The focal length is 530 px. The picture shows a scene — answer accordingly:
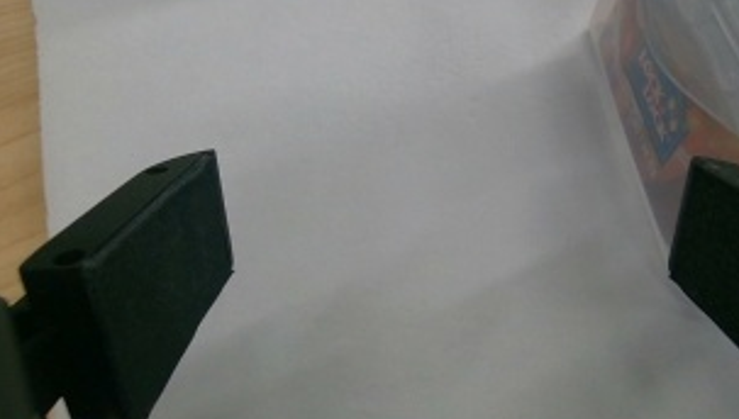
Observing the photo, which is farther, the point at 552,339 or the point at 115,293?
the point at 552,339

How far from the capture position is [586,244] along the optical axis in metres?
0.134

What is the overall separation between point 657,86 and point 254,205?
113 millimetres

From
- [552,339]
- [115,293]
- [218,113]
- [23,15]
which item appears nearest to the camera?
[115,293]

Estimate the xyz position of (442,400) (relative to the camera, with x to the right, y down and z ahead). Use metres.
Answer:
(0.016, 0.042, 0.116)

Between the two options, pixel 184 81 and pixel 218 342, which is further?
pixel 184 81

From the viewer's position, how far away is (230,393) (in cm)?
11.9

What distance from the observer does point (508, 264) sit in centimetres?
13.2

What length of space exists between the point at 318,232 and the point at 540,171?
6.4 centimetres

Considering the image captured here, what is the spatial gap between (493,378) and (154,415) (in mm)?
73

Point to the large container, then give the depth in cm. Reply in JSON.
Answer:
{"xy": [737, 59], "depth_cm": 10.3}

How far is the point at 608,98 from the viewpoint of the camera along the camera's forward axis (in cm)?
16.1

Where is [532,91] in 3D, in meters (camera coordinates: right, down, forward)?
(0.051, -0.037, 0.161)

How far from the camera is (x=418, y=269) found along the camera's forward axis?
13.2cm

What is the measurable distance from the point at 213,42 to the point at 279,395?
113mm

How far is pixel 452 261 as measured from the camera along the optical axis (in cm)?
13.3

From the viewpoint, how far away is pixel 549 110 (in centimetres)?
15.8

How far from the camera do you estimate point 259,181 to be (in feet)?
0.479
